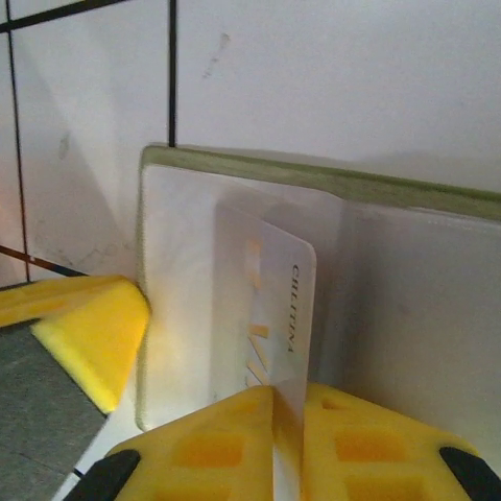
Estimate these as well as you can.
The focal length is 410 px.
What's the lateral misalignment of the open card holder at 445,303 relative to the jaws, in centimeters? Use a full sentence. Lining my fingers up with the open card holder at 445,303 takes a sideways move of 3.3 cm to the right.
